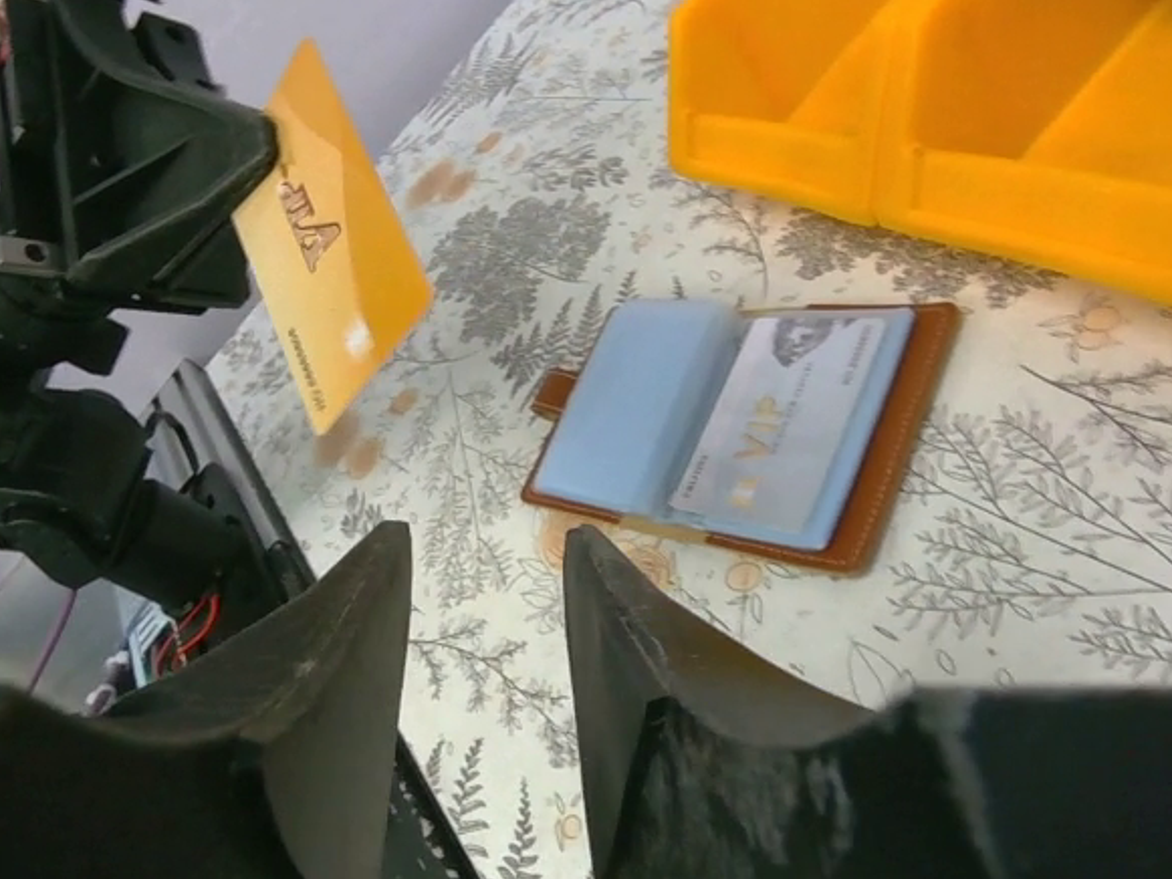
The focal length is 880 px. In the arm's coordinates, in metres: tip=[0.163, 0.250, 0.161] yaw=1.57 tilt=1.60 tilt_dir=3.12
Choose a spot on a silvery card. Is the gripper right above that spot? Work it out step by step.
Silvery card: pixel (787, 448)
Spot straight below the gripper: (852, 795)
Offset right in the picture ≈ 0.012 m (measured parallel to the ground, though from here the point appears left of the landing spot)
Offset up in the picture ≈ 0.113 m
Picture right, in the arm's axes = (cos(yaw), sin(yaw)) = (cos(1.57), sin(1.57)) = (0.001, 1.000)
Picture up, in the arm's axes = (-sin(yaw), cos(yaw)) = (-1.000, 0.001)
Move = offset right · picture right + offset up · picture up = 0.012 · (0.001, 1.000) + 0.113 · (-1.000, 0.001) = (-0.113, 0.012) m
Goal = tip + move = (0.163, 0.250) + (-0.113, 0.012) = (0.050, 0.262) m
Length of the move = √((-0.113)² + 0.012²) = 0.114 m
Lined up (within 0.02 m)? 0.114 ≥ 0.02, so no
